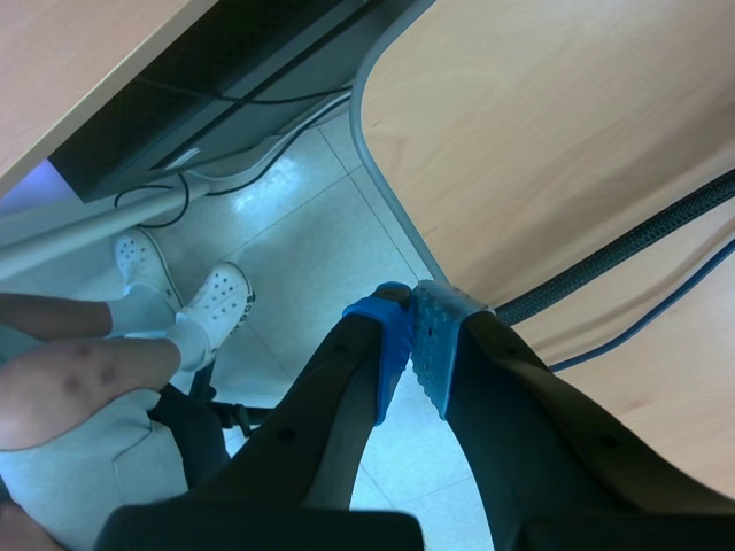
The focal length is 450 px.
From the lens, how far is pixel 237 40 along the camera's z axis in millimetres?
411

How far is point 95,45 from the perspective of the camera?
0.290 m

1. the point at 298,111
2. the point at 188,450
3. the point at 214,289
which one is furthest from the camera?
the point at 214,289

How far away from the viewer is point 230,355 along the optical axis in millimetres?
1175

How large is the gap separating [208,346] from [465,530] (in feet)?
2.891

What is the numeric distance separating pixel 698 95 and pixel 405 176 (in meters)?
0.167

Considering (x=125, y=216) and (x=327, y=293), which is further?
(x=327, y=293)

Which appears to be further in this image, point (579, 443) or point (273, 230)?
point (273, 230)

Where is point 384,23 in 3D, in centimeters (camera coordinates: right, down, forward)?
(1.6, -33.0, 56.3)

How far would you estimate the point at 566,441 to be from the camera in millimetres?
65

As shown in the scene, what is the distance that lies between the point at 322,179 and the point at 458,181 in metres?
0.732

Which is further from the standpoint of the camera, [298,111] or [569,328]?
[298,111]

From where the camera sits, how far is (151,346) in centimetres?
76.9

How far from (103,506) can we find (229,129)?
0.533m

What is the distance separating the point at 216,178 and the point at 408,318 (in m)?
0.946

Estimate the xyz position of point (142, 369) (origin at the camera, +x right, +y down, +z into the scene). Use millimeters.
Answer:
(-359, 132, 706)

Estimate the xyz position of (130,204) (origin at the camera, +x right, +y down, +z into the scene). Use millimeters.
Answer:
(-417, -139, 775)

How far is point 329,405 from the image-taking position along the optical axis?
75mm

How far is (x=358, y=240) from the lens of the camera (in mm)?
1012

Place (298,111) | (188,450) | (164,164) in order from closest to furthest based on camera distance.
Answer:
1. (164,164)
2. (188,450)
3. (298,111)

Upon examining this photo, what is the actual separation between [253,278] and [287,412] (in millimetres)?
1044

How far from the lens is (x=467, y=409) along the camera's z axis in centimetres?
10.1

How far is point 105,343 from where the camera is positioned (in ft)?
2.128
